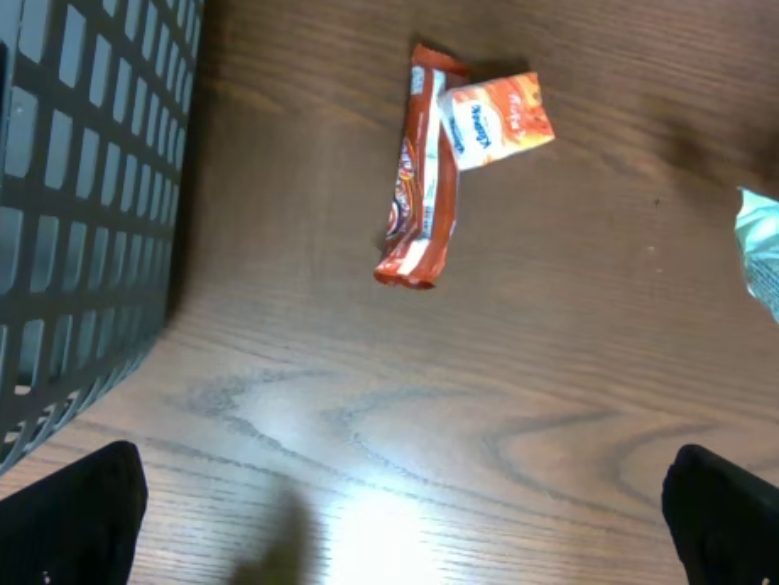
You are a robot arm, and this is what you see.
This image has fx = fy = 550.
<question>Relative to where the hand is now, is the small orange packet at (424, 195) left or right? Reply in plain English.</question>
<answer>Relative to the end effector, the small orange packet at (424, 195) falls on the right.</answer>
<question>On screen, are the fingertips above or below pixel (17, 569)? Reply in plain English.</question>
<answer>In the shot, the fingertips are above pixel (17, 569).</answer>
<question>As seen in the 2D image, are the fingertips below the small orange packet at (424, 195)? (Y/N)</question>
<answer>Y.</answer>
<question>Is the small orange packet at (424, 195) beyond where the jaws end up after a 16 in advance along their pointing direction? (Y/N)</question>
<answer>N</answer>
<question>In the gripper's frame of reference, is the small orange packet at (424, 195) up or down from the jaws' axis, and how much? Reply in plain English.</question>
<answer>The up/down offset of the small orange packet at (424, 195) from the tool axis, in the gripper's frame, is 1.6 in down.</answer>
